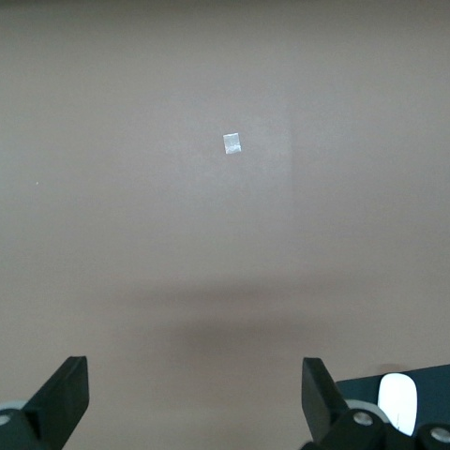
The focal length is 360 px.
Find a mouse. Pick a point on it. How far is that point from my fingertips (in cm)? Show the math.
Where the fingertips would meet: at (195, 366), depth ≈ 16.4 cm
Mouse: at (397, 398), depth ≈ 57.1 cm
Forward = object depth − fingertip depth = 57.1 − 16.4 = 40.7 cm
Right of the fingertips ≈ 29.3 cm
Down from the fingertips ≈ 20.7 cm
Distance = √(forward² + right² + down²) = √(40.7² + 29.3² + 20.7²) = 54.3 cm
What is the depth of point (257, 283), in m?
0.58
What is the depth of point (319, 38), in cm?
54.9
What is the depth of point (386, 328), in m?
0.58
